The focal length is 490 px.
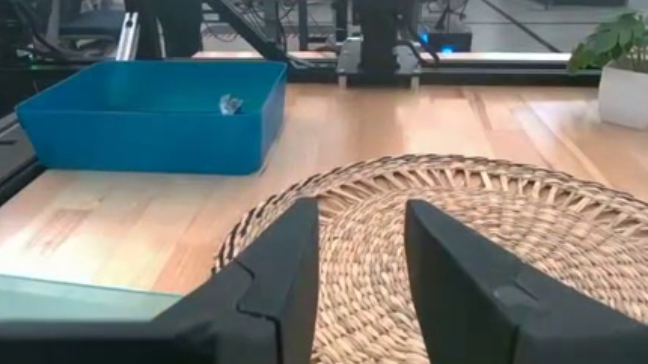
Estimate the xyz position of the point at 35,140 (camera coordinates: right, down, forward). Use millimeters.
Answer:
(-293, -42, 484)

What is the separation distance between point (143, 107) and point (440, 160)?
0.40m

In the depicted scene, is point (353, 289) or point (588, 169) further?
point (588, 169)

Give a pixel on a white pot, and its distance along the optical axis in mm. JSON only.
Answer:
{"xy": [635, 95], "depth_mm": 551}

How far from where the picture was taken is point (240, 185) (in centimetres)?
46.8

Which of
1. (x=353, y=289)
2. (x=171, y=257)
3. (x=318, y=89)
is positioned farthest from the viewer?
(x=318, y=89)

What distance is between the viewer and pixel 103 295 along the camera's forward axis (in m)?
0.27

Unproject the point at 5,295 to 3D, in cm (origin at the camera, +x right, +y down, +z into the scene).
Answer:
(-18.7, 6.6, 28.6)

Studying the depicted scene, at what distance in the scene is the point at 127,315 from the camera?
271mm

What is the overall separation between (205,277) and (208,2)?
488mm

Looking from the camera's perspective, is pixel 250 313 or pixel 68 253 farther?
pixel 68 253

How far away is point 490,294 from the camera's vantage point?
2.64 inches

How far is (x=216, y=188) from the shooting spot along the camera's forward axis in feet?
1.53

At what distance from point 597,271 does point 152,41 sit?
663mm

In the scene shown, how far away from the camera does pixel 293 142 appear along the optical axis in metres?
0.56

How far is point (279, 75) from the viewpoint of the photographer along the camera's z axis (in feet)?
1.84

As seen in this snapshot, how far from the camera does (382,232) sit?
1.280 ft

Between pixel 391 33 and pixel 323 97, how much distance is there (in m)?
0.14
